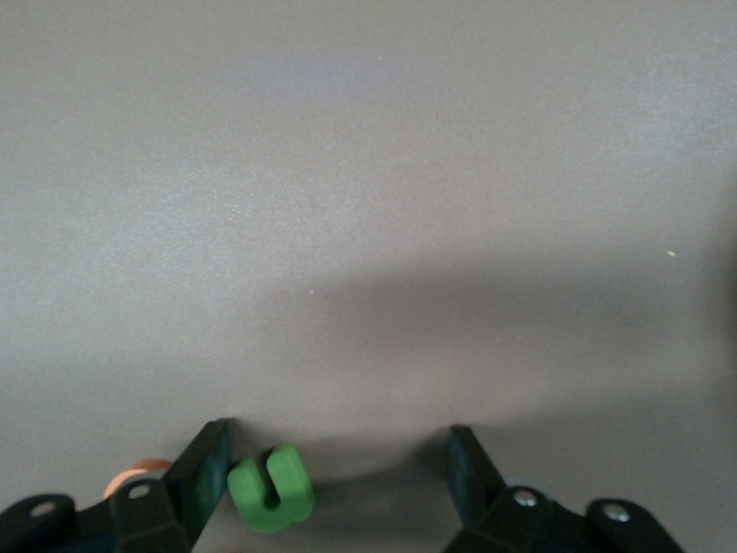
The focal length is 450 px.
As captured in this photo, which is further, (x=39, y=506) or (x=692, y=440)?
(x=692, y=440)

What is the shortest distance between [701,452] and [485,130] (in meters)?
0.126

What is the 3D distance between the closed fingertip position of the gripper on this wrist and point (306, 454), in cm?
1.8

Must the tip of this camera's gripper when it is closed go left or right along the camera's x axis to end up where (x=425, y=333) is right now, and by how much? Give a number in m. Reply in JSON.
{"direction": "right", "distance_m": 0.029}

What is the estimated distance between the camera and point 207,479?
131 millimetres

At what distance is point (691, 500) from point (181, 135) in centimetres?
20.7

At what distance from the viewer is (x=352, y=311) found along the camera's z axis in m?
0.147

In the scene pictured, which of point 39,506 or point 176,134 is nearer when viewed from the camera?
point 39,506

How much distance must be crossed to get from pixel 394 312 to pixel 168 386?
0.081 m

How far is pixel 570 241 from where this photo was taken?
143 mm

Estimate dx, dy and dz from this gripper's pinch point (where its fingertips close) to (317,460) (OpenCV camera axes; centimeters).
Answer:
(-0.7, 0.1, -1.4)

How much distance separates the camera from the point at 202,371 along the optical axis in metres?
0.150

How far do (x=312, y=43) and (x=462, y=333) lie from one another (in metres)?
0.107

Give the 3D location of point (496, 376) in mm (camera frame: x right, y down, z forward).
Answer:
(41, 32, 146)

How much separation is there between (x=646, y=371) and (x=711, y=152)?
73 mm

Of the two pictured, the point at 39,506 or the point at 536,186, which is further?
the point at 536,186

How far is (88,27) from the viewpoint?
0.487 ft

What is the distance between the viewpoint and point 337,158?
0.146m

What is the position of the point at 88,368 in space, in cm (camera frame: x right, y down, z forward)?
(-9.8, 3.1, 15.2)

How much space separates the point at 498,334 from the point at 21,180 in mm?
169

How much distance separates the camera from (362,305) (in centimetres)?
14.7

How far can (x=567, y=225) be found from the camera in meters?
0.143

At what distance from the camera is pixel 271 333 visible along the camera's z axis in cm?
14.9

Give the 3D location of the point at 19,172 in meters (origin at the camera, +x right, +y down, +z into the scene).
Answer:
(-0.120, -0.036, 0.151)
